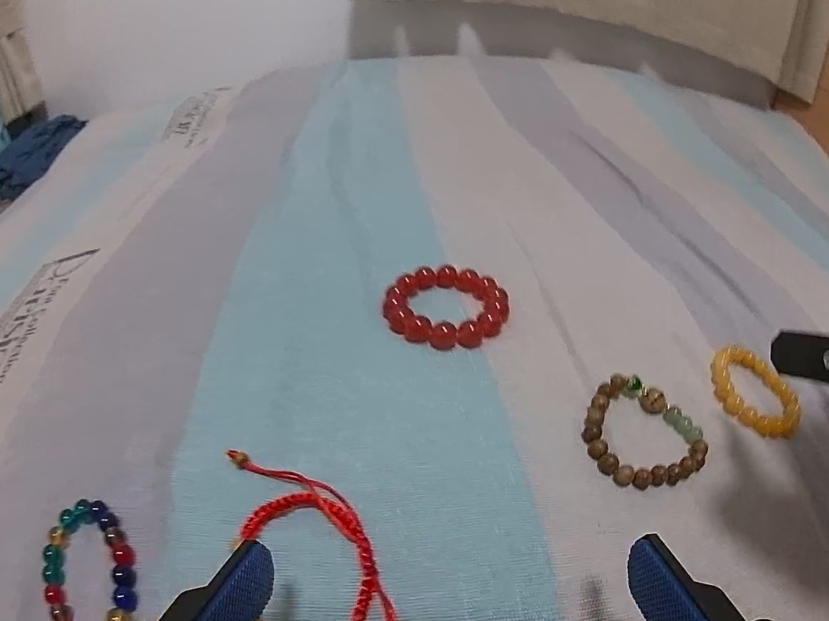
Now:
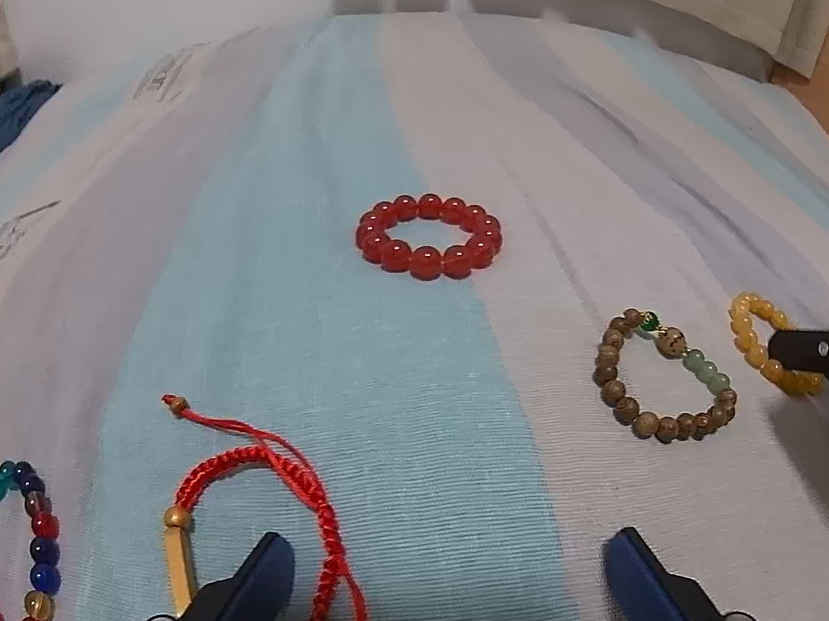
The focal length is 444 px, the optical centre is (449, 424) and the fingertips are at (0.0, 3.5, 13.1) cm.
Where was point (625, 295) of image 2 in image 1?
[614, 359]
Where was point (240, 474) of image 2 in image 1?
[294, 514]
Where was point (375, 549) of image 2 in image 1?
[406, 573]
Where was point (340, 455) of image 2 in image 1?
[378, 500]
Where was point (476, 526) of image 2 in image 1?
[486, 558]
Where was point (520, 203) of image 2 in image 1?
[527, 271]
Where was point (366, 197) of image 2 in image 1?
[392, 266]
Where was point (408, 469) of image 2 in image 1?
[432, 513]
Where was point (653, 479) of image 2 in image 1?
[632, 521]
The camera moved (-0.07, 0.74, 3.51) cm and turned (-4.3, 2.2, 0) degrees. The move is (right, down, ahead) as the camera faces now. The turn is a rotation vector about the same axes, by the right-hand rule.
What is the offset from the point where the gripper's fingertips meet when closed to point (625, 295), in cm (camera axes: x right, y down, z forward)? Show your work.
Match in image 1: (614, 359)
Lens distortion: too large to triangulate
Depth ≈ 18.4 cm
Right of the camera ≈ 8.0 cm
Down from the camera ≈ -5.9 cm
Offset = (right, down, depth) - fingertips = (8.0, -5.9, 18.4) - (0.0, 3.5, 13.1) = (8.0, -9.4, 5.3) cm
Between the fingers? no
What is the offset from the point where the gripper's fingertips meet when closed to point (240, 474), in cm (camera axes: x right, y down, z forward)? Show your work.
Match in image 1: (294, 514)
Lens distortion: too large to triangulate
Depth ≈ 12.0 cm
Right of the camera ≈ -6.1 cm
Down from the camera ≈ 1.5 cm
Offset = (right, down, depth) - fingertips = (-6.1, 1.5, 12.0) - (0.0, 3.5, 13.1) = (-6.1, -2.0, -1.1) cm
Between the fingers? no
